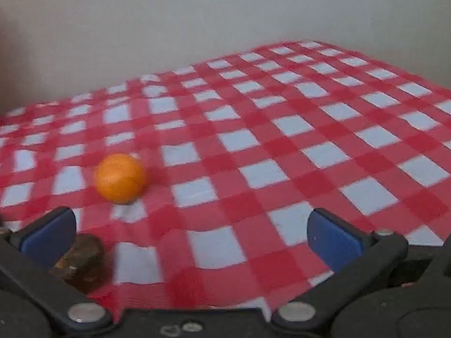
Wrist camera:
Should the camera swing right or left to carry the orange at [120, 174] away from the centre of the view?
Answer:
right
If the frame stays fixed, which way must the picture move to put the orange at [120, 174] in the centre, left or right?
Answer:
right
